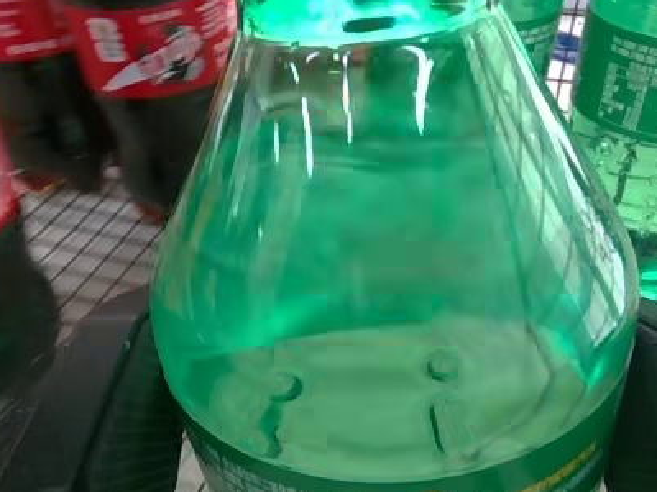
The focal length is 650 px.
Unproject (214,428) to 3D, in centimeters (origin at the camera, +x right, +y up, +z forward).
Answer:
(-1.2, -1.9, 6.7)

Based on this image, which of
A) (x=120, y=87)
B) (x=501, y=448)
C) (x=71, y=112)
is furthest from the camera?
(x=71, y=112)

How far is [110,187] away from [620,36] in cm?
23.9

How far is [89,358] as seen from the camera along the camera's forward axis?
2.72 inches

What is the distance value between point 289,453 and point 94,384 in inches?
0.84

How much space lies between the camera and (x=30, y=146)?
0.922 ft

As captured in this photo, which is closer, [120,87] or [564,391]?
[564,391]

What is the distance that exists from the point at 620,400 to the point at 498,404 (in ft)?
0.065

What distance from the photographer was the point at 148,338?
7.6cm

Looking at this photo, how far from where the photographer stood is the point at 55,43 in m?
0.260

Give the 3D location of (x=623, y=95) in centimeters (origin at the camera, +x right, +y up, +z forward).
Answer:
(8.9, 4.5, 19.7)

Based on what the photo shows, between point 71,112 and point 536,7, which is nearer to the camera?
point 536,7

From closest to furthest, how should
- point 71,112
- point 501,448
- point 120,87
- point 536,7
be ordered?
1. point 501,448
2. point 536,7
3. point 120,87
4. point 71,112

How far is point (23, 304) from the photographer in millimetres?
197

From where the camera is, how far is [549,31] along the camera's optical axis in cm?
20.4

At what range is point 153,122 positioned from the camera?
24.8 cm

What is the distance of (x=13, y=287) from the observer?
0.629 feet

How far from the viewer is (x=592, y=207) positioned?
0.227 feet

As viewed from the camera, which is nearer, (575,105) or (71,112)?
(575,105)

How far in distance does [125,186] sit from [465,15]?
23.8cm

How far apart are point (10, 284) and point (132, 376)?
14.2 cm

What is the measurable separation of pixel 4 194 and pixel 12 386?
66mm

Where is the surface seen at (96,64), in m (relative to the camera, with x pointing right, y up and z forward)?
(-0.084, 0.066, 0.235)
